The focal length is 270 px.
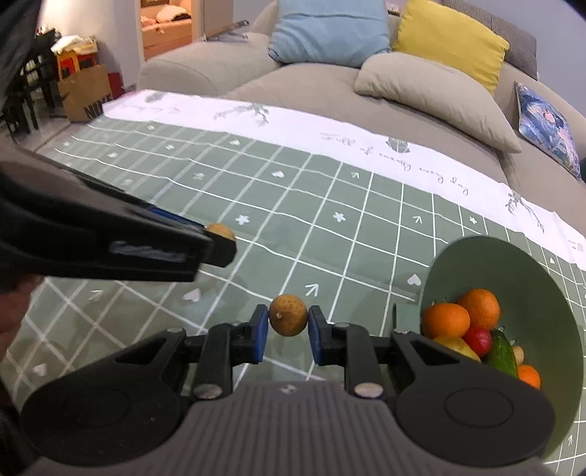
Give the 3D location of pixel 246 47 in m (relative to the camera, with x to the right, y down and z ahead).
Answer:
(-0.146, -0.671, 0.733)

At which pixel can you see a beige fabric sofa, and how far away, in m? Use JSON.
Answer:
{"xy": [304, 84], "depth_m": 0.618}

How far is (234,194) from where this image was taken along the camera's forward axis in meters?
0.319

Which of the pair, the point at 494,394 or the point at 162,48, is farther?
the point at 162,48

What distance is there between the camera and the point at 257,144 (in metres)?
0.402

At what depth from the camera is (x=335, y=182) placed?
13.81 inches

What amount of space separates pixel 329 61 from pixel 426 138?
0.538 m

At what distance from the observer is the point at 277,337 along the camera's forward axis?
0.702 feet

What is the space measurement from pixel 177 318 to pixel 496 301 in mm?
285

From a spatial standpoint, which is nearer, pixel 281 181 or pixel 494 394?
pixel 494 394

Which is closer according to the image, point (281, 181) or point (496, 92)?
point (281, 181)

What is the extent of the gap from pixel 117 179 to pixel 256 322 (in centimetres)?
34.5

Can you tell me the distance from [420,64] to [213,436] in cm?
86.6

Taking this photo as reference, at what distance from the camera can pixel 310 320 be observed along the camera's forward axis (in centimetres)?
12.9

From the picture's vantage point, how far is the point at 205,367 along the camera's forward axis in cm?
6.9

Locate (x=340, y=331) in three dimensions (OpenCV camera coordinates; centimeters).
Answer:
(2.0, 3.4, 10.5)

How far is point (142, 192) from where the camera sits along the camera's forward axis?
0.315m

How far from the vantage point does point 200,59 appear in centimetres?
60.3
